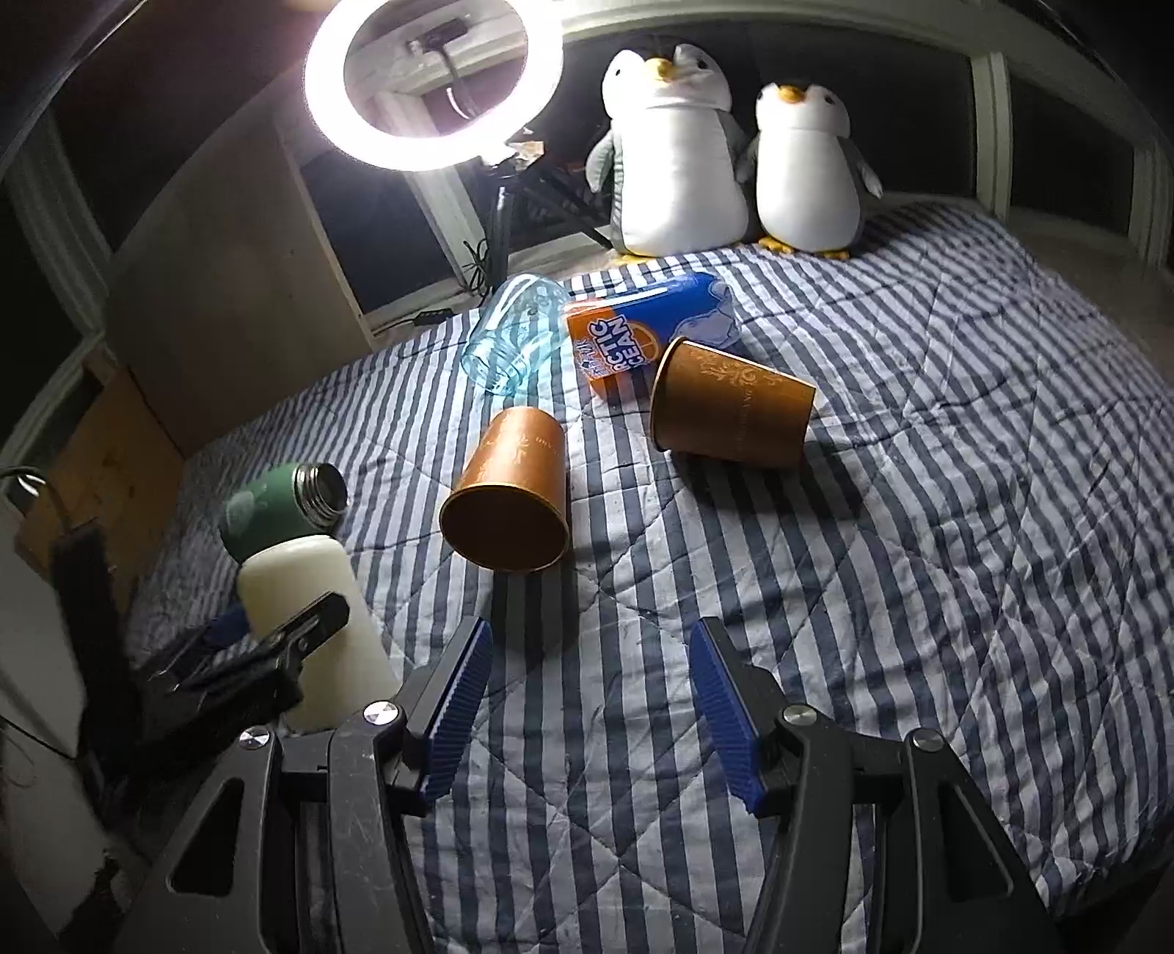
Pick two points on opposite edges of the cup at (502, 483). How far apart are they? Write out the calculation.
True size ≈ 9.8 cm
Opposite edges: (499, 413), (506, 571)
Apparent size = √((506 - 499)² + (571 - 413)²) = 158 px
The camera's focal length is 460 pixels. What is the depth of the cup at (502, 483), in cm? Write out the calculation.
Depth = focal length × true size / apparent size = 460 × 9.8 / 158 = 28.5 cm
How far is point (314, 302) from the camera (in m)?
0.481
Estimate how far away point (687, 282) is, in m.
0.298
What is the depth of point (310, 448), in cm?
45.6
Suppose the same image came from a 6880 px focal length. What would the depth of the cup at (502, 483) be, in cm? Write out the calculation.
Depth = focal length × true size / apparent size = 6880 × 9.8 / 158 = 426.7 cm
